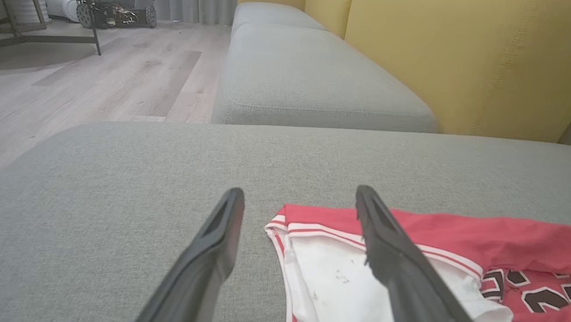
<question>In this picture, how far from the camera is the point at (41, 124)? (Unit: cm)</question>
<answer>About 112.7 centimetres</answer>
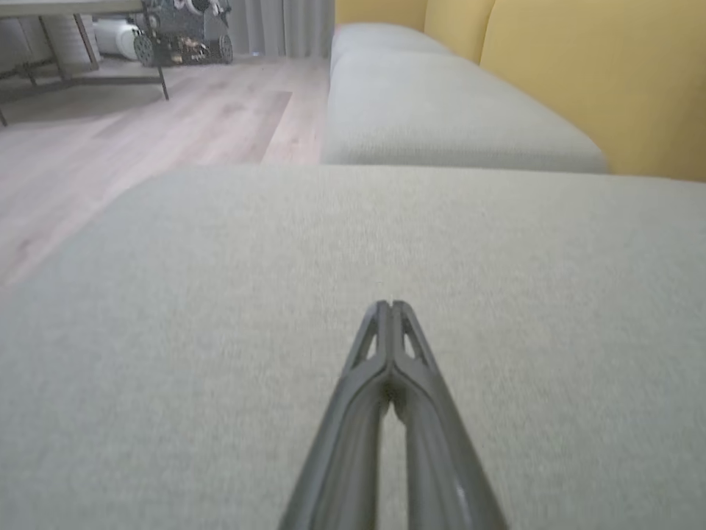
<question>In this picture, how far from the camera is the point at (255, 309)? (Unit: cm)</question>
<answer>About 24.9 centimetres</answer>
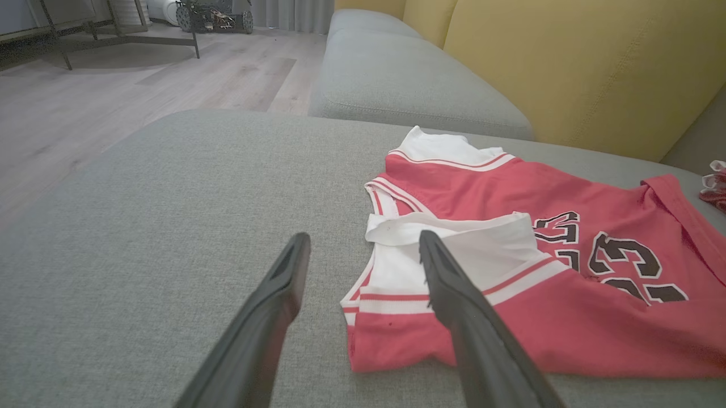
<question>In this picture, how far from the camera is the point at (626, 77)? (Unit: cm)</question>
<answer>About 54.4 centimetres</answer>
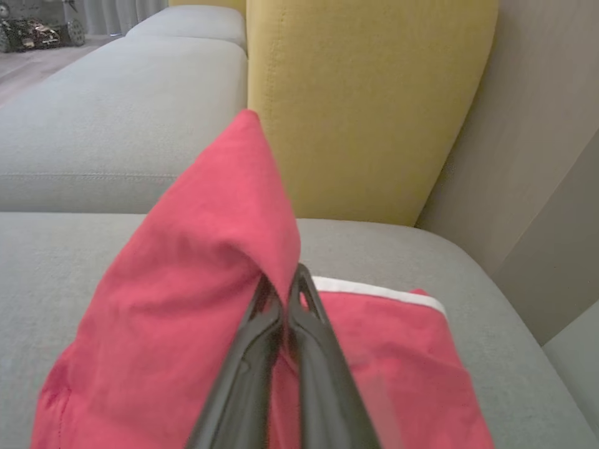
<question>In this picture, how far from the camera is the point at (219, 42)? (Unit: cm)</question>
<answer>About 127.5 centimetres</answer>
